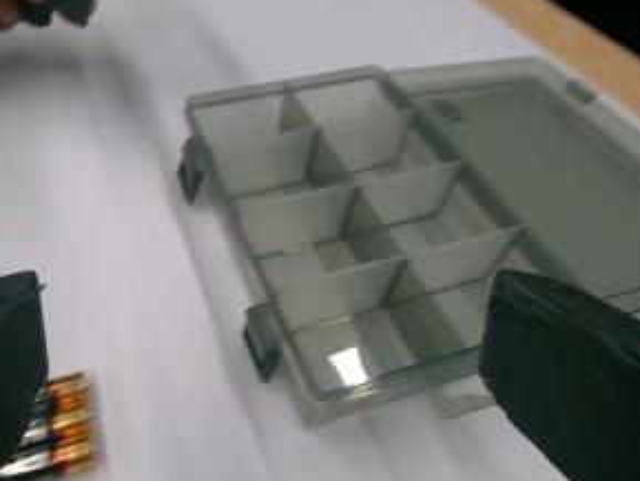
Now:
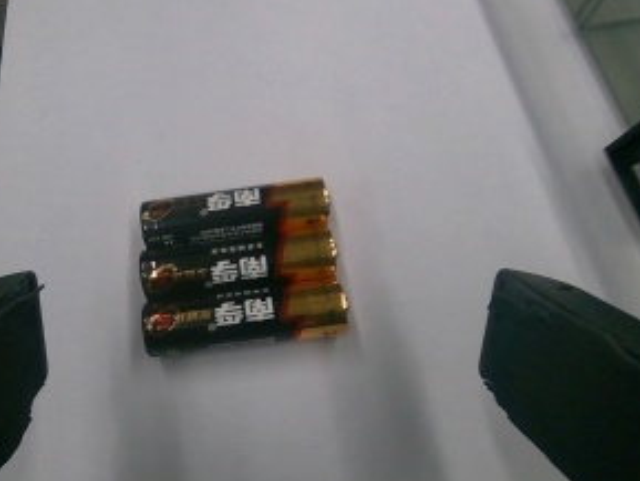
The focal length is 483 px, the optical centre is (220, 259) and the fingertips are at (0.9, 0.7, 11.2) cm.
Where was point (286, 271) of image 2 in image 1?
[58, 432]
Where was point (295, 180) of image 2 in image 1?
[67, 375]
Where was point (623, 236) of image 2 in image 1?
[258, 379]
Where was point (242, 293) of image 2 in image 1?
[30, 451]
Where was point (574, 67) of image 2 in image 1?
[236, 283]
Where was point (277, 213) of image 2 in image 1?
[55, 397]
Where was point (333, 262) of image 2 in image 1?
[86, 422]
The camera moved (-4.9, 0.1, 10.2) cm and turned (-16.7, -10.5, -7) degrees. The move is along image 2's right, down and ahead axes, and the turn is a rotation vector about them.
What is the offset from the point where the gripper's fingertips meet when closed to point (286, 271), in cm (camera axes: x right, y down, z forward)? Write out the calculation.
Same point in image 1: (58, 432)
Lens distortion: small
Corrected for the turn = (58, 432) rotated by (16.7, 10.5, 7) degrees = (148, 267)
Disparity in x = 148 - 286 = -138 px
Pixels from centre = 148 - 220 = -72 px
Depth = (focal length * move right - pixels from centre * move ahead) / disparity = (483 * (-4.9) - (-72) * 10.2) / (-138) = (-2366.7 - (-734.4)) / (-138) = -1632.3 / (-138) = 11.8 cm
Right of the camera = (x - centre x) * depth / focal length = (286 - 220) * 11.8 / 483 = 1.6 cm
Down from the camera = (y - centre y) * depth / focal length = (271 - 259) * 11.8 / 483 = 0.3 cm
Offset = (right, down, depth) - fingertips = (1.6, 0.3, 11.8) - (0.9, 0.7, 11.2) = (0.7, -0.4, 0.6) cm
Is that point where the fingertips would close? maybe
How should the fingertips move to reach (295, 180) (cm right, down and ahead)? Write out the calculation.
Same point in image 1: (67, 375)
Lens distortion: small
Corrected for the turn = (67, 375) rotated by (16.7, 10.5, 7) degrees = (159, 217)
Disparity in x = 159 - 295 = -136 px
Pixels from centre = 159 - 220 = -61 px
Depth = (focal length * move right - pixels from centre * move ahead) / disparity = (483 * (-4.9) - (-61) * 10.2) / (-136) = (-2366.7 - (-622.2)) / (-136) = -1744.5 / (-136) = 12.8 cm
Right of the camera = (x - centre x) * depth / focal length = (295 - 220) * 12.8 / 483 = 2.0 cm
Down from the camera = (y - centre y) * depth / focal length = (180 - 259) * 12.8 / 483 = -2.1 cm
Offset = (right, down, depth) - fingertips = (2.0, -2.1, 12.8) - (0.9, 0.7, 11.2) = (1.1, -2.8, 1.6) cm
Is that point where the fingertips would close? no
